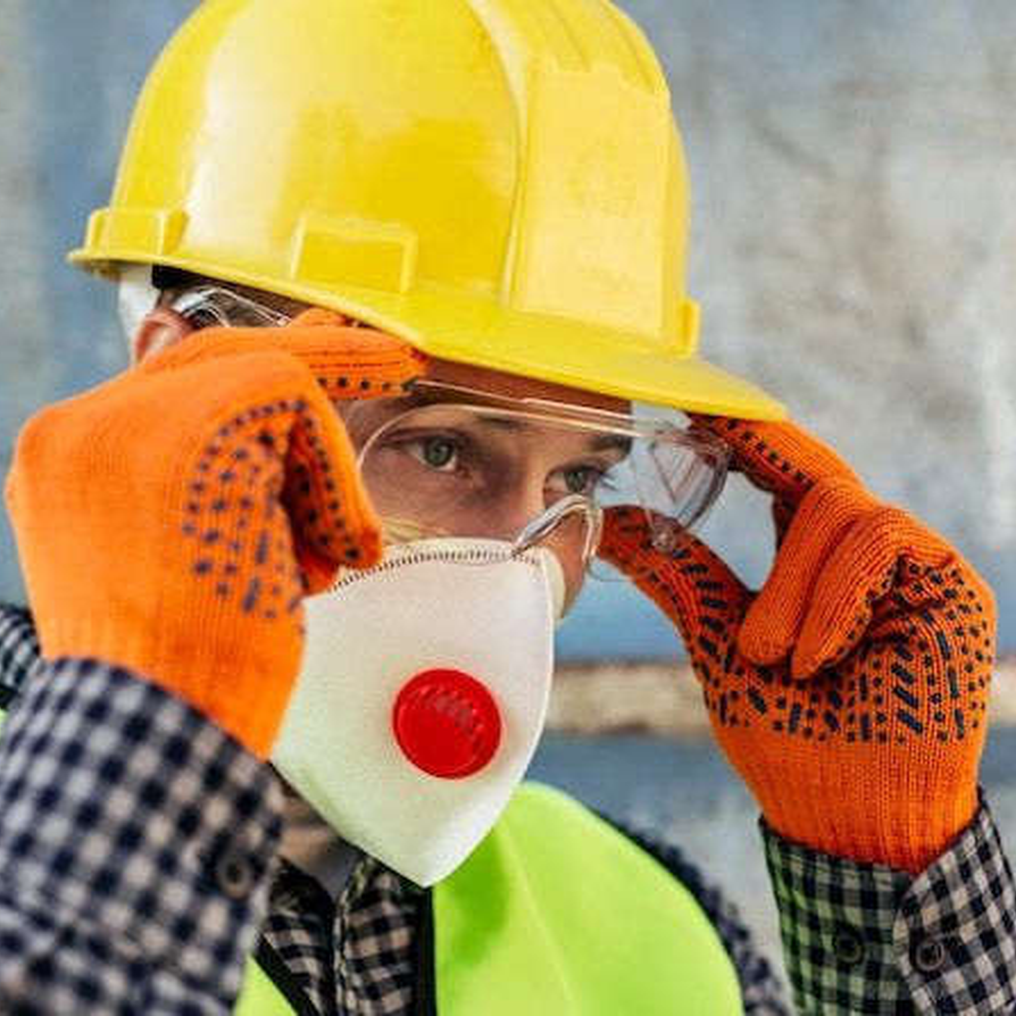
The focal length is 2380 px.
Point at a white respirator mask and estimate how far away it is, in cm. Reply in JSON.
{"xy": [421, 698], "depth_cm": 77.9}
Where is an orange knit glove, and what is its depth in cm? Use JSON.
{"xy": [837, 655], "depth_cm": 89.4}
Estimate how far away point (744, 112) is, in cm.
116.8
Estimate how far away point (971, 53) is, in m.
1.174
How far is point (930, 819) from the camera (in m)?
0.868
